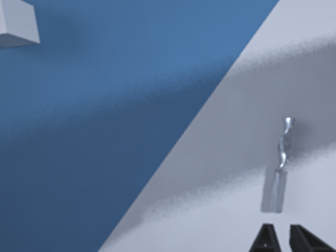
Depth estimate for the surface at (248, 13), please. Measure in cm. 22.5
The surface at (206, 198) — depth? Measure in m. 0.248
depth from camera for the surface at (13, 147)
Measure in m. 0.304
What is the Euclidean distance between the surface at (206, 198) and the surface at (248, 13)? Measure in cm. 17.9
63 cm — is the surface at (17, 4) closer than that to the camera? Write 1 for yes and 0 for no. 1
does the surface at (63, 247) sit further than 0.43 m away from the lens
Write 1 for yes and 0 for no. 0
